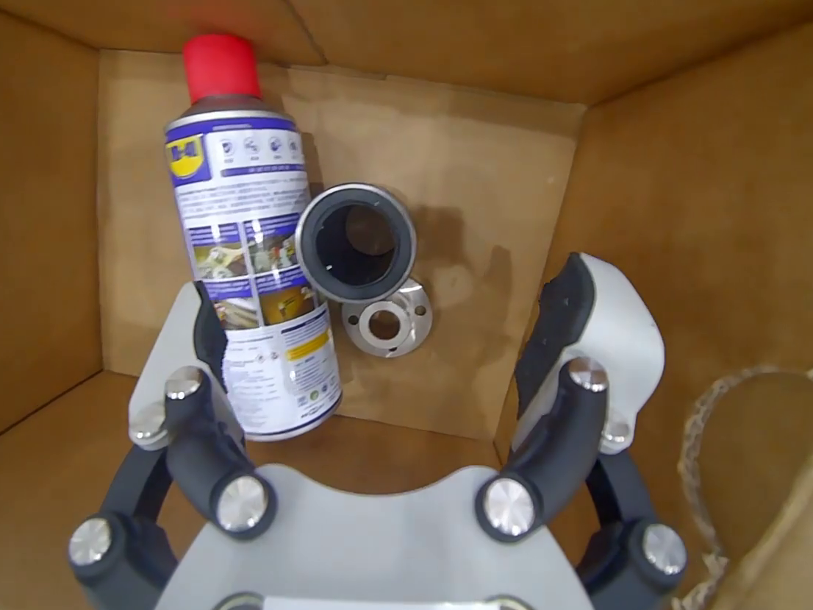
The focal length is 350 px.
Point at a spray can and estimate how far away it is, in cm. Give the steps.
Location: (249, 241)
Edge pixels: (212, 35), (288, 437)
Size in the image = sqrt((288 - 212)^2 + (437 - 35)^2) = 409 px
True size ≈ 19.7 cm
Depth = focal length * true size / size in the image = 350 * 19.7 / 409 = 16.9 cm
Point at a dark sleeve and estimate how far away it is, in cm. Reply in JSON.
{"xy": [359, 244], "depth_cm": 21.5}
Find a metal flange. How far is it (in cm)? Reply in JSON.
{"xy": [387, 322], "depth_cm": 21.5}
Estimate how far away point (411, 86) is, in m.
0.193
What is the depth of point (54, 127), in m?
0.184
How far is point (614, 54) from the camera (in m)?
0.121
